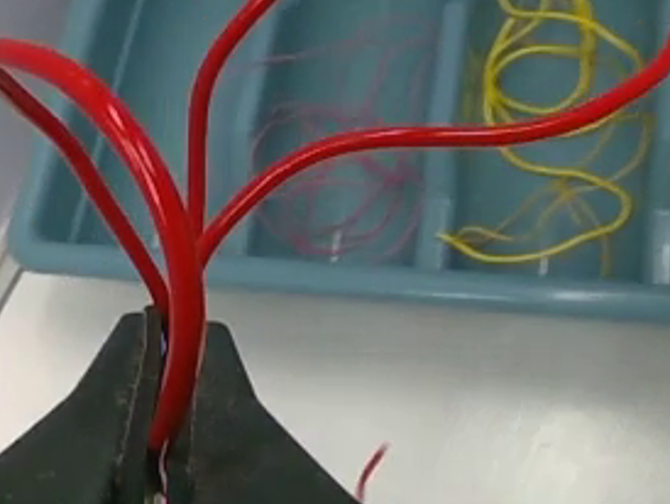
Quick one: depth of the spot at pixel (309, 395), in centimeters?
~59.3 cm
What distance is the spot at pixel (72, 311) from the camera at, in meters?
~0.655 m
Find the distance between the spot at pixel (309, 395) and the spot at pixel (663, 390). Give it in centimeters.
~20.0 cm
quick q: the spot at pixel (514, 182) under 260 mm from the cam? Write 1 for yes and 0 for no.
0
